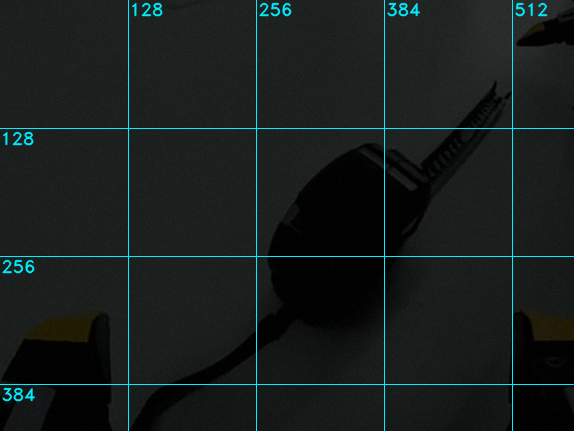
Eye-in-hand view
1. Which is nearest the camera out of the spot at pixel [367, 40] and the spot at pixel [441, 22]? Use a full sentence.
Looking at the spot at pixel [367, 40] and the spot at pixel [441, 22], the camera sits closer to the spot at pixel [367, 40].
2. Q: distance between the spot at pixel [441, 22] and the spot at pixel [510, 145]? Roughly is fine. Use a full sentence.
The straight-line distance between the spot at pixel [441, 22] and the spot at pixel [510, 145] is 0.29 metres.
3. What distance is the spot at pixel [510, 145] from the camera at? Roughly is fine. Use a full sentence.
In this image, the depth of the spot at pixel [510, 145] is roughly 0.29 metres.
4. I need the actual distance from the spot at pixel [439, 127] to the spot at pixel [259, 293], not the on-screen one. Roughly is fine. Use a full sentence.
The distance from the spot at pixel [439, 127] to the spot at pixel [259, 293] is 0.23 metres.
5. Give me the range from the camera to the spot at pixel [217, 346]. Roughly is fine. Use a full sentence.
The spot at pixel [217, 346] appears at a camera distance of 0.18 metres.
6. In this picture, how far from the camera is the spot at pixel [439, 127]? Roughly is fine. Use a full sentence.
In camera coordinates, the spot at pixel [439, 127] has a depth of 0.30 metres.
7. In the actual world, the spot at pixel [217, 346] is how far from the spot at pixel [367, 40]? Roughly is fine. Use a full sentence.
The vector from the spot at pixel [217, 346] to the spot at pixel [367, 40] has a length of 0.38 metres.
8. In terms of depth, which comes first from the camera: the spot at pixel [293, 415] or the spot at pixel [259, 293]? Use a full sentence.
Of the spot at pixel [293, 415] and the spot at pixel [259, 293], the lower depth value goes to the spot at pixel [293, 415].
